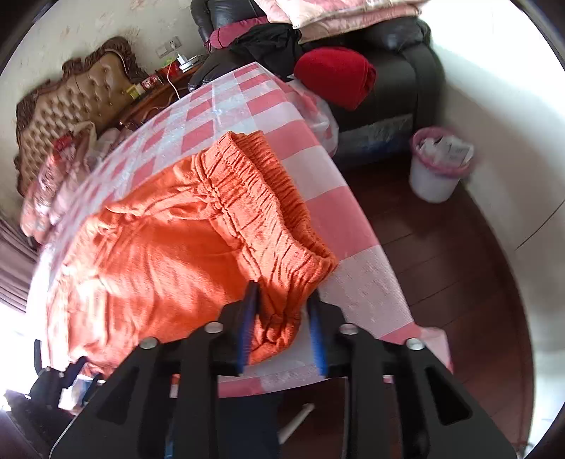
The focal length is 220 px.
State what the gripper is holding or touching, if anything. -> The gripper is touching the near end of a folded orange-red garment.
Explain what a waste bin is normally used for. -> It is used for collecting rubbish until it is thrown away.
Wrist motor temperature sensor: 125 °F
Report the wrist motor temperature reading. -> 125 °F
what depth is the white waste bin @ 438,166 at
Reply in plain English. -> 53.9 centimeters from the camera.
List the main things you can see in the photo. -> Orange-red garment, checkered cloth, black seat, small bin, tufted headboard, gripper
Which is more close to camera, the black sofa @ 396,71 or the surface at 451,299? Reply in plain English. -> The black sofa @ 396,71 is in front.
